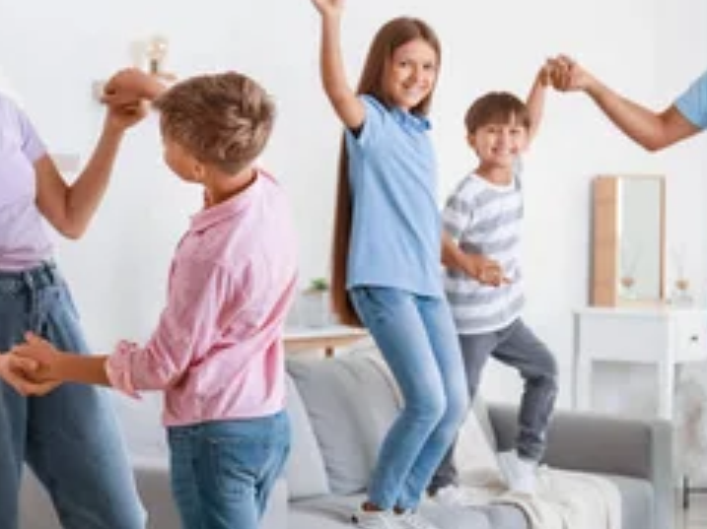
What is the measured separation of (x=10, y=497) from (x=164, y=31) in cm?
279

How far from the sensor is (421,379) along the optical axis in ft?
17.1

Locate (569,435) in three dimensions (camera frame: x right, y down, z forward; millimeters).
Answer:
(602, 481, 6292)

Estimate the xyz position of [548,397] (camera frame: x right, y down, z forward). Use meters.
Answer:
(0.51, 0.35, 5.90)

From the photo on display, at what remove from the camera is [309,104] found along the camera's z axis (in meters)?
7.25

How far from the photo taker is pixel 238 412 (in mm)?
3739

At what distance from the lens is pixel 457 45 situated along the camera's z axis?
7946 mm

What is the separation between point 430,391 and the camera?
5239 mm

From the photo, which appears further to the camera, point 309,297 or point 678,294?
point 678,294

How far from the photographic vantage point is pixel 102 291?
6.38 m

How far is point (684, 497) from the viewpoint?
832 centimetres

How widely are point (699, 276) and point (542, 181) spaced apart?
1.09 metres

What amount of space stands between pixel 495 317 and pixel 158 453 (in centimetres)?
109

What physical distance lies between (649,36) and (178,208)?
3010 mm

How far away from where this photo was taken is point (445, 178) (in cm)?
786

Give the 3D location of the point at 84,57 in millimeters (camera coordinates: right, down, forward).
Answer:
(-767, -592, 6310)

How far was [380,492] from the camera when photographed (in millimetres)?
5263

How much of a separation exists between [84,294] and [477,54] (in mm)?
2283

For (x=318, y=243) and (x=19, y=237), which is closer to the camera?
(x=19, y=237)

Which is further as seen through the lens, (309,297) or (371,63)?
(309,297)

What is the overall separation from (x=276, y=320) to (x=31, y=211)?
1.90 feet

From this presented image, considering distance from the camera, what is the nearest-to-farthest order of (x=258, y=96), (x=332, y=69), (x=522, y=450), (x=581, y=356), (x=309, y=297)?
(x=258, y=96)
(x=332, y=69)
(x=522, y=450)
(x=309, y=297)
(x=581, y=356)

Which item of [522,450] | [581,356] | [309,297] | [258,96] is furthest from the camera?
[581,356]
